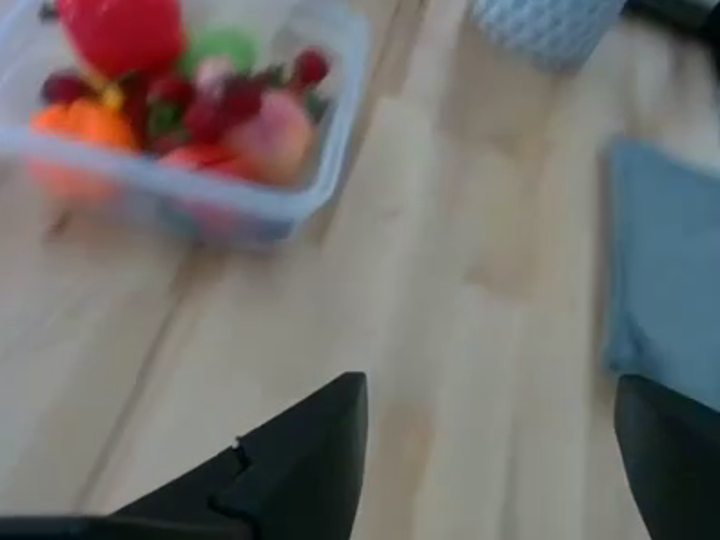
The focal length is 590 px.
[INFO] left or right from the gripper to the small red berry near <312, 66>: Left
[INFO] distance, fingertips to the green wrinkled fruit near <220, 42>: 29.9 cm
[INFO] approach-axis distance from the gripper tips to the small red berry near <312, 66>: 29.2 cm
